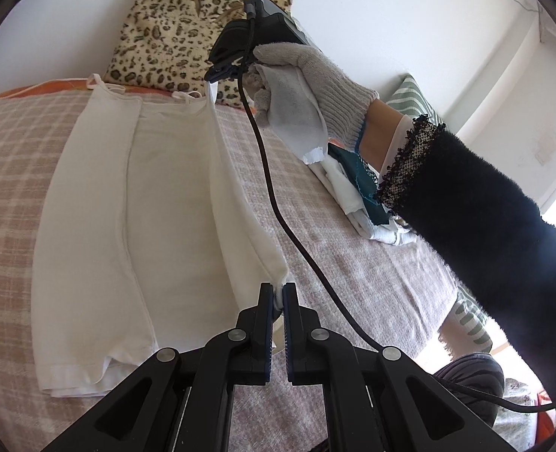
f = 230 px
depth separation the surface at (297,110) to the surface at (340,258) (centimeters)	11
